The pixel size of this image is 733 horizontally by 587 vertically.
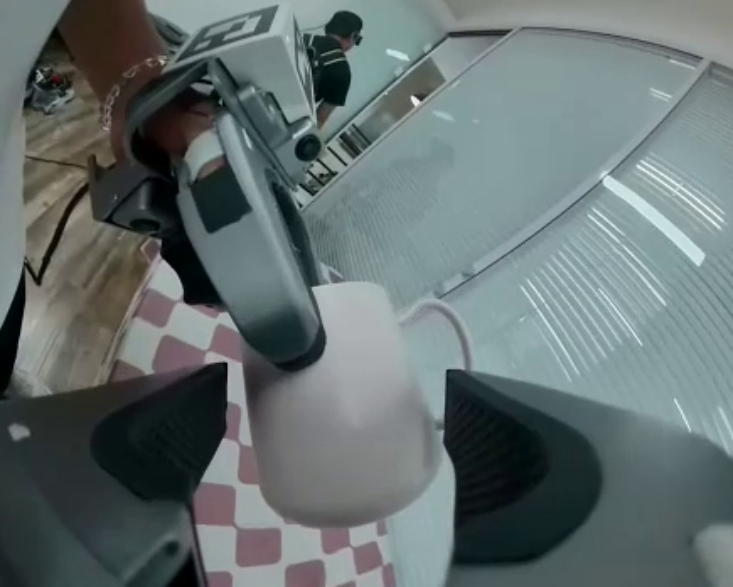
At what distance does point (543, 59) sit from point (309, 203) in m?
1.583

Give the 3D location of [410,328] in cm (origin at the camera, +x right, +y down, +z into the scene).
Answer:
(13.0, 10.3, 76.3)

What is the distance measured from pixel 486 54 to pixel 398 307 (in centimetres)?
157.2

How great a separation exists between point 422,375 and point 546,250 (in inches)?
18.08

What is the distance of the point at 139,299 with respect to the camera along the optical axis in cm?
35.7

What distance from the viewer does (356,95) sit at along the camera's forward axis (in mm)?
1874

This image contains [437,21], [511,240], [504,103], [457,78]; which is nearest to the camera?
[511,240]

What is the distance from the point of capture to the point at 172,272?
0.423m

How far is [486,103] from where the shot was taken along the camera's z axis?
920 mm

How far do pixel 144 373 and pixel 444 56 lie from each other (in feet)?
9.129

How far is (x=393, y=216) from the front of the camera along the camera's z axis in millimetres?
1018

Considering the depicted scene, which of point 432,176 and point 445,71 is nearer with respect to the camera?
point 432,176

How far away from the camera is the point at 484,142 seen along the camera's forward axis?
2.797ft

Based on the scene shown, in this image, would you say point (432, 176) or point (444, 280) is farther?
point (432, 176)

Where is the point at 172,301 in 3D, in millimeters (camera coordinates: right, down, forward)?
(-360, 25, 403)

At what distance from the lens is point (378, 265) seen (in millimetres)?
951

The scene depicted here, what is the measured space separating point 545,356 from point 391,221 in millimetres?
717

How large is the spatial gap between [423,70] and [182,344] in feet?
8.628

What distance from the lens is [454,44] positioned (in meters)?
1.518

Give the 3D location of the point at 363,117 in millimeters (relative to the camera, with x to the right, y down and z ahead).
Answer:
(0, -1620, 2019)

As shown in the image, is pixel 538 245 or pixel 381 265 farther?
pixel 381 265

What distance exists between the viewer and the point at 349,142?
2250 mm

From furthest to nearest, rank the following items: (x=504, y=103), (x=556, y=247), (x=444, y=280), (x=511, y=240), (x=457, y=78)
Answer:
(x=457, y=78) → (x=504, y=103) → (x=444, y=280) → (x=511, y=240) → (x=556, y=247)
